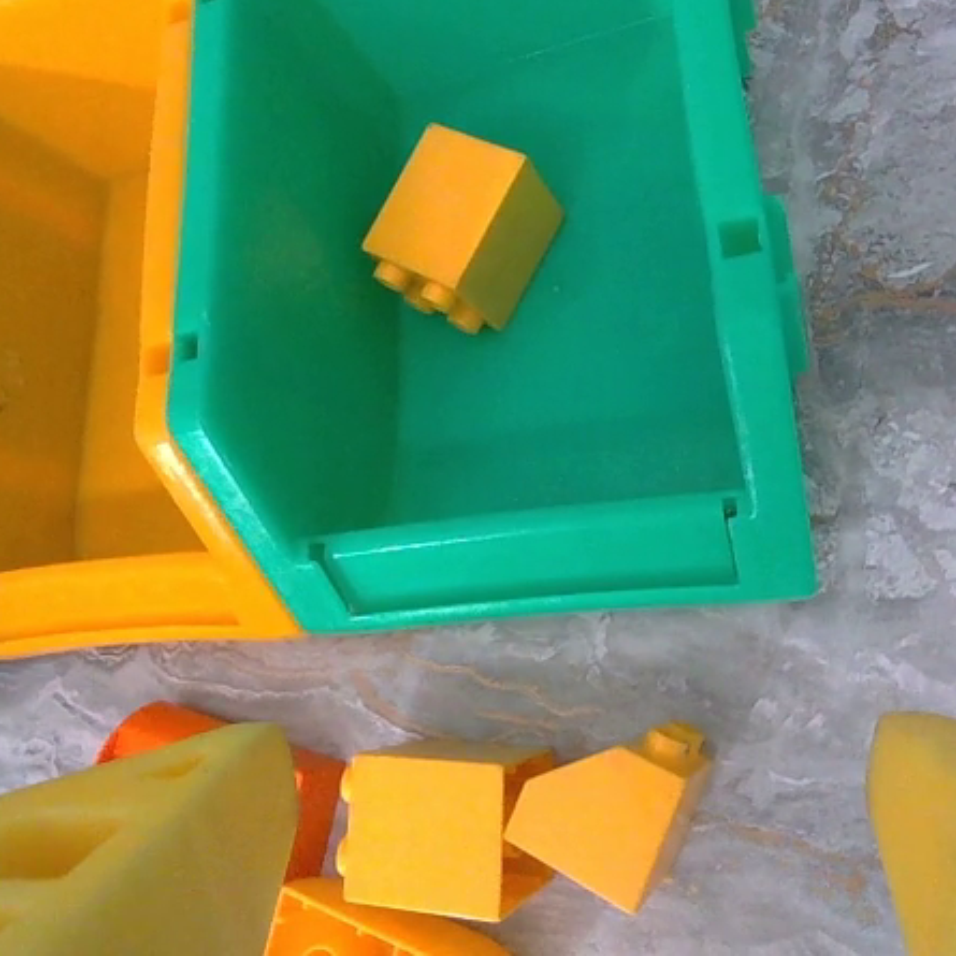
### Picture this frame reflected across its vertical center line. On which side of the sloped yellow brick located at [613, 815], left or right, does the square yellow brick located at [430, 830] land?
right

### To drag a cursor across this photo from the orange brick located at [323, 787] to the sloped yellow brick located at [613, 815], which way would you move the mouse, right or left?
right

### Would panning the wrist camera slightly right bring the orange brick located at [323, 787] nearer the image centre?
no

